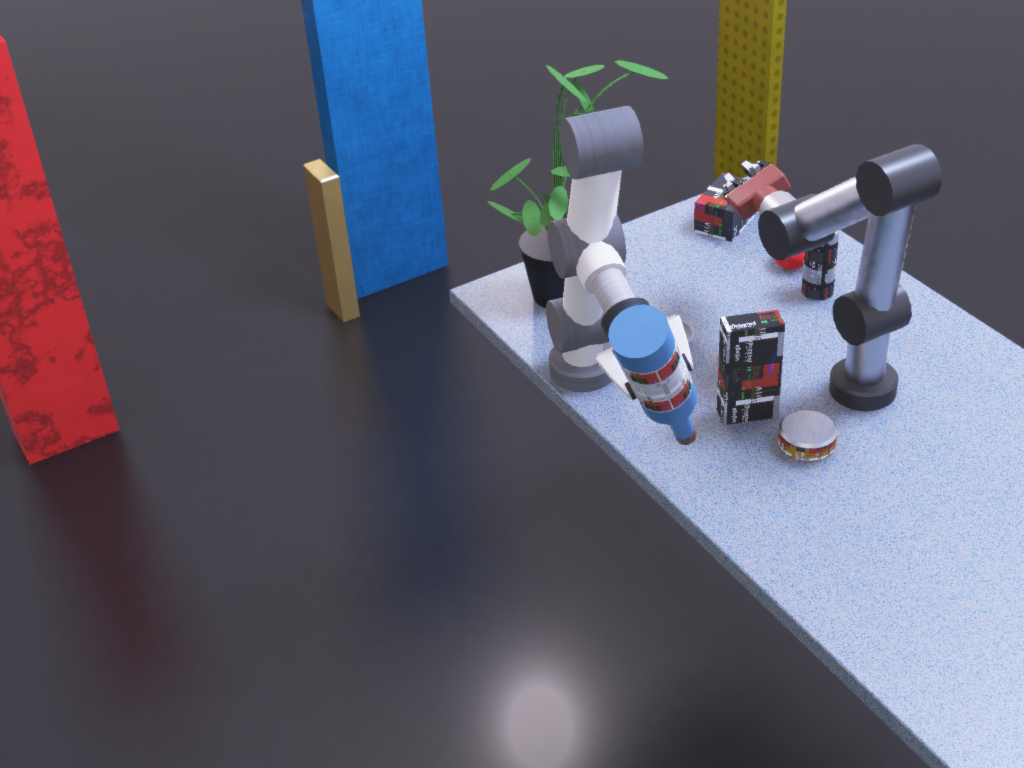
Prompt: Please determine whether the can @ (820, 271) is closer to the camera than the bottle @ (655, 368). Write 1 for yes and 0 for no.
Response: 0

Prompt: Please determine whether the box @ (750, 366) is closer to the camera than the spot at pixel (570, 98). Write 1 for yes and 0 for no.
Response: 1

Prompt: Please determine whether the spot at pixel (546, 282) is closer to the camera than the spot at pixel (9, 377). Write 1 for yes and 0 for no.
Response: 1

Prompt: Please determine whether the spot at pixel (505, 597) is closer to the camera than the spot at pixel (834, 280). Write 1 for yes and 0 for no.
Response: 0

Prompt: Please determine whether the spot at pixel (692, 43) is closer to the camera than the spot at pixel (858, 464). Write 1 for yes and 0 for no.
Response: 0

